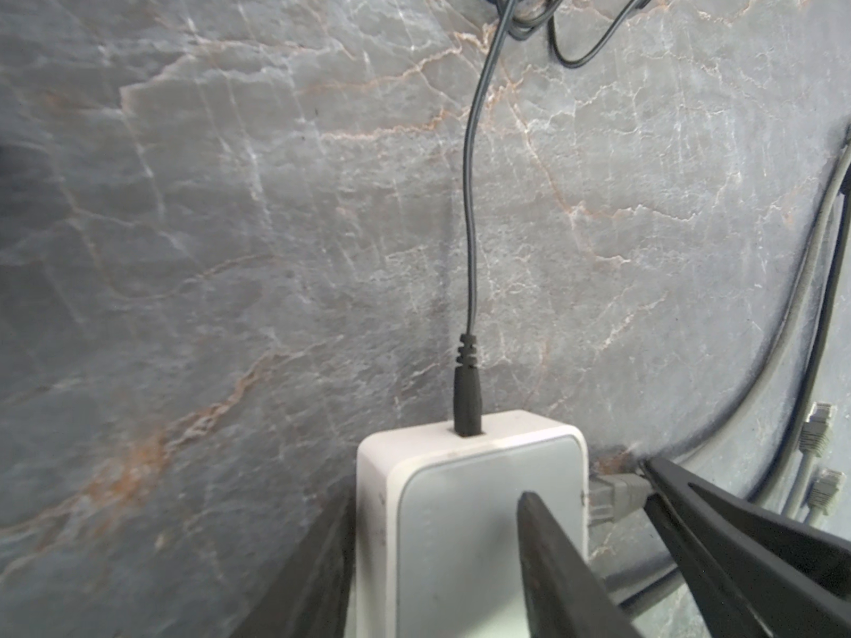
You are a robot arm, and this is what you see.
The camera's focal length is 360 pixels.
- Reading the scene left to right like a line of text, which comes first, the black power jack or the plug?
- The black power jack.
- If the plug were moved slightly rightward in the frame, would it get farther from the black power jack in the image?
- Yes.
